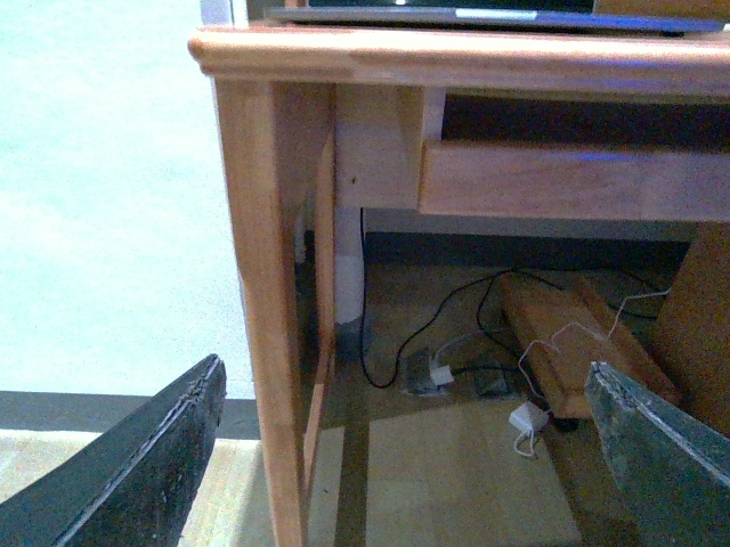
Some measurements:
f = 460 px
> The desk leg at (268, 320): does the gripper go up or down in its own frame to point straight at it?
down
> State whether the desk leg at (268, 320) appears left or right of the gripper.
left
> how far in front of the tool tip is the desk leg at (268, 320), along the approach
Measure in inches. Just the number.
9.6
